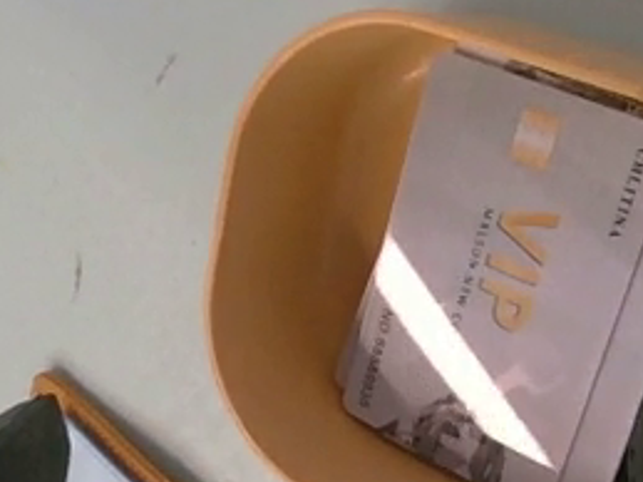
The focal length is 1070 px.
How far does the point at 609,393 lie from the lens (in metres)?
0.21

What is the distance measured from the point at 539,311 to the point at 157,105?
0.408 ft

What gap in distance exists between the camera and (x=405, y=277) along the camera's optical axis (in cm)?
23.1

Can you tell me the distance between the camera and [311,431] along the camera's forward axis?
23.7cm

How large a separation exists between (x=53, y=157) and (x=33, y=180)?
12mm

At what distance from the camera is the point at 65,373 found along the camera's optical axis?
327mm

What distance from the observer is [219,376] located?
22.9cm

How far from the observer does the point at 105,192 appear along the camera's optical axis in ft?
1.00

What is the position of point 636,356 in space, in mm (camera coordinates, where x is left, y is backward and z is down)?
(-61, -203, 22)

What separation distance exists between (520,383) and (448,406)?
19mm

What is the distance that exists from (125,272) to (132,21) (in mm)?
69

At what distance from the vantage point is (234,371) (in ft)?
0.76

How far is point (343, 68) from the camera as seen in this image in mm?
221

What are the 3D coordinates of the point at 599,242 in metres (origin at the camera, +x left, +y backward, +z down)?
(-0.053, -0.204, 0.000)

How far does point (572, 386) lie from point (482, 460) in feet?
0.09

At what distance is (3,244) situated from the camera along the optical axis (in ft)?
1.10

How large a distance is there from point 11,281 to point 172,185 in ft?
0.26

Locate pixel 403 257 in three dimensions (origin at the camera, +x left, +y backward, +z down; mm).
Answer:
(-18, -230, 4)
